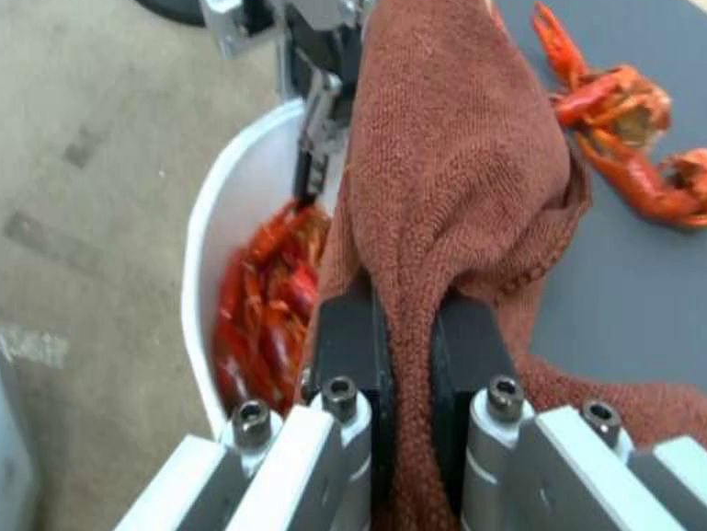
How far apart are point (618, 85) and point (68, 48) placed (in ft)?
4.440

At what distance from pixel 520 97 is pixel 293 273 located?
0.657ft

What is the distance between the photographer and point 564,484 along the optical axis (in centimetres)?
7.0

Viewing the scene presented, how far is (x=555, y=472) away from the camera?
0.072 meters

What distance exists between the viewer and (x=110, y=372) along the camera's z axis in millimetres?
856

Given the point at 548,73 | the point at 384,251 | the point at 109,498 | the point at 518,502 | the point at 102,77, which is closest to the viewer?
the point at 518,502

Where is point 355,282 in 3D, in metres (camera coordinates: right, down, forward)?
(0.001, 0.004, 0.125)

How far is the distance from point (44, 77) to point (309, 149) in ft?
3.713

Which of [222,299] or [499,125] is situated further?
[222,299]

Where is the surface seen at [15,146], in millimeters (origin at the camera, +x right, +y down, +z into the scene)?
(-764, -201, 1022)

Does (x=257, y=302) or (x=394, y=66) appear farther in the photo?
(x=257, y=302)

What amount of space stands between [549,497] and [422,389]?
0.035m

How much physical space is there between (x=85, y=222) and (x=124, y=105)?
0.966 feet

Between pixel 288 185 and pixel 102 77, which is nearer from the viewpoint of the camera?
pixel 288 185

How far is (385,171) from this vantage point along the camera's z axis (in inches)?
4.95

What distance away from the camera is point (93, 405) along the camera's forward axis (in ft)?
2.699

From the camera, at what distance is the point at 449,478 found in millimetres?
96

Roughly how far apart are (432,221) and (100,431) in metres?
0.869

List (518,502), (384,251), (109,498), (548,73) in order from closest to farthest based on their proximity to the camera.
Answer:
(518,502), (384,251), (548,73), (109,498)

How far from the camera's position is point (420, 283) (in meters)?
0.114

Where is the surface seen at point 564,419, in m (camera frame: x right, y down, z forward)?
(0.036, 0.020, 0.077)

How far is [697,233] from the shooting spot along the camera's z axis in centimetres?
24.9

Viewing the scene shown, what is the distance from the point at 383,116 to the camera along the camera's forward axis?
134 mm
